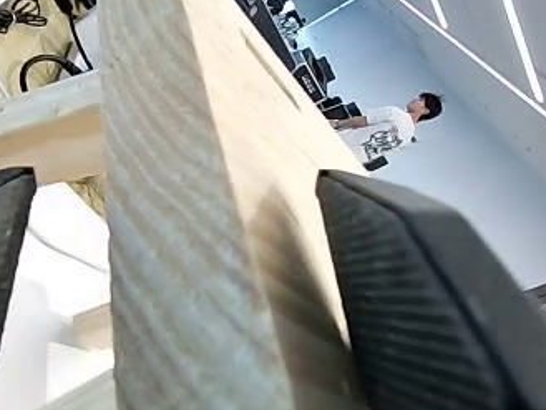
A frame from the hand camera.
**Taking the spot at pixel (488, 256) as the closer one, how much farther is the spot at pixel (115, 15)?**
42mm

**Taking the spot at pixel (133, 297) as the closer one, how much farther is the spot at pixel (120, 92)?**
23mm

**Checking: how far is the spot at pixel (432, 234) from my camera right now?**
70mm

**Please tell me the depth of the spot at pixel (322, 409) as seen from the camera.**
71mm

**what is distance of the spot at pixel (344, 283) to the camera**
88mm

**Say how far the spot at pixel (133, 297) is from the spot at pixel (120, 92).**
45mm

